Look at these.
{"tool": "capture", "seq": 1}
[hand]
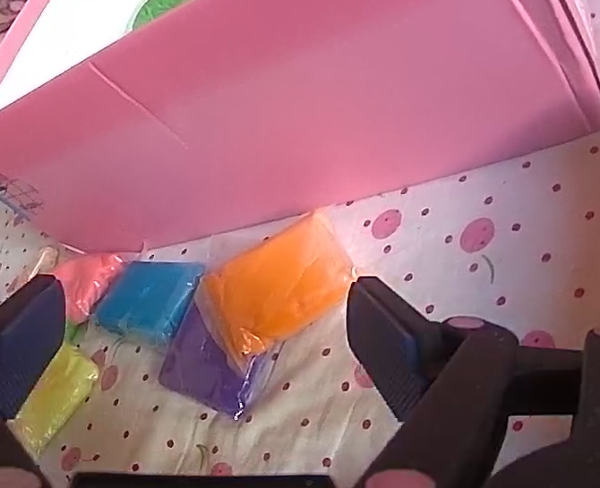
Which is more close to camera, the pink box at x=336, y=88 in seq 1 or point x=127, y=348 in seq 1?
The pink box at x=336, y=88 in seq 1
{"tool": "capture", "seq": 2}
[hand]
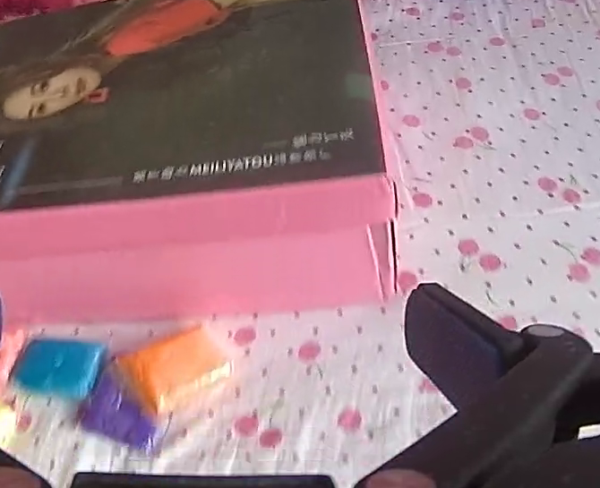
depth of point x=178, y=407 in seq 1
Around 0.256 m
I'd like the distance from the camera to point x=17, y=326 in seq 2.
Around 0.410 m
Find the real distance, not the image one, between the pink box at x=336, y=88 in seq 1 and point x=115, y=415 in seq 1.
Around 0.166 m
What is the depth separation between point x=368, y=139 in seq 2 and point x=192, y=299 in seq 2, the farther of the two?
Around 0.063 m
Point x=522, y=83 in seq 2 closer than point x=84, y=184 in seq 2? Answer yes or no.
No
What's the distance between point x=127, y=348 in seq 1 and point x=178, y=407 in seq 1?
Around 0.052 m
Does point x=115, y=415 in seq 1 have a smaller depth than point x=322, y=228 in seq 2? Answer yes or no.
Yes
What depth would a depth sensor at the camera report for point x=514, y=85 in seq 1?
Around 0.198 m
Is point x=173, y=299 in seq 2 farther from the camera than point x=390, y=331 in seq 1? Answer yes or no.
Yes
